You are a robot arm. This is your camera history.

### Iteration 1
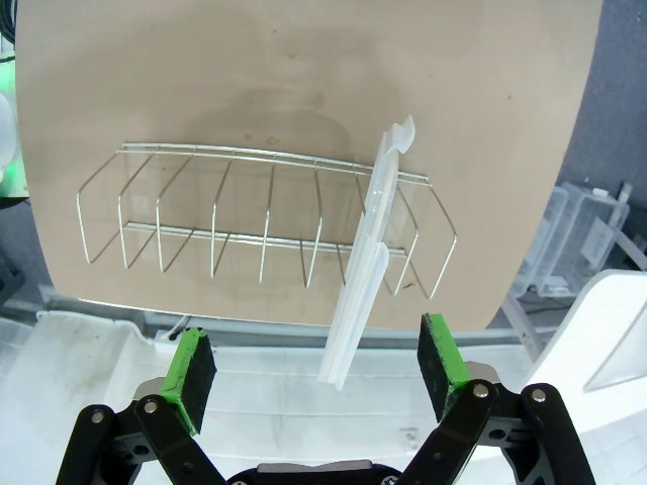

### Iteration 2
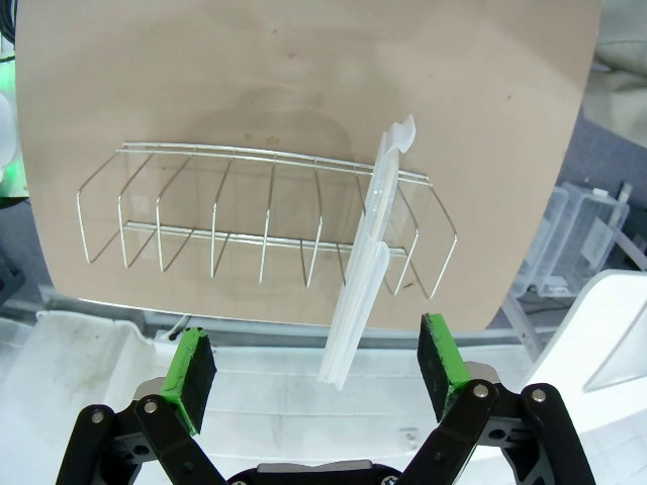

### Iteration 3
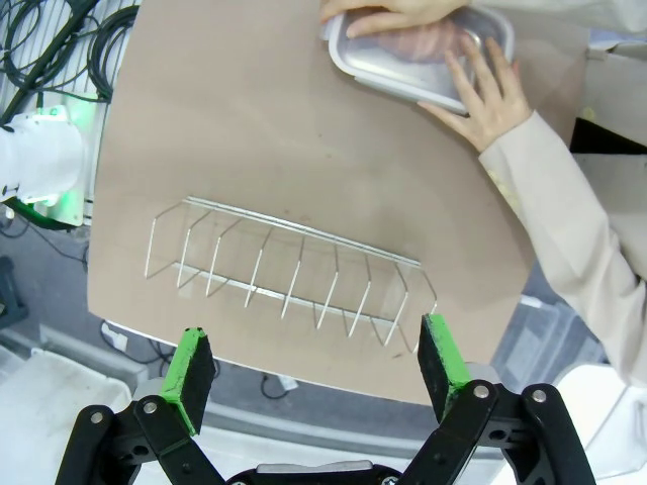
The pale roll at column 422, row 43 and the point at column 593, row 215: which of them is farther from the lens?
pale roll at column 422, row 43
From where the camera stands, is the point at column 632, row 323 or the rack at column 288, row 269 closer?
point at column 632, row 323
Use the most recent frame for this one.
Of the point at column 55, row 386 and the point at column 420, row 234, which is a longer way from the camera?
point at column 55, row 386
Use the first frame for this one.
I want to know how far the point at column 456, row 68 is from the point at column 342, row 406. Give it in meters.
1.404
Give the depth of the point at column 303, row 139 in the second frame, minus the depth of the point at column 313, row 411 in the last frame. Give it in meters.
-1.254
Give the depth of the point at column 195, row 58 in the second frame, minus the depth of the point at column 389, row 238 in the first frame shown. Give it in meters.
-0.110
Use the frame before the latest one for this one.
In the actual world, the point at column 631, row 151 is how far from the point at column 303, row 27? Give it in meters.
1.799
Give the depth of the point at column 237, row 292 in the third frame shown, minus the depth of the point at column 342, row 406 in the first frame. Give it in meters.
-0.974
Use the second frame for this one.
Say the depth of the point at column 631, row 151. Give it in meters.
1.258
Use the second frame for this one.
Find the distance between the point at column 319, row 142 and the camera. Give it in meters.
0.325
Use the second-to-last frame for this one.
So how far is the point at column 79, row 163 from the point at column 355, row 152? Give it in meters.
0.280
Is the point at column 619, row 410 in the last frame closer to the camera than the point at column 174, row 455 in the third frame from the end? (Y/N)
N
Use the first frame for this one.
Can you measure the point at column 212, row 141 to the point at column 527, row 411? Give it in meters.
0.315
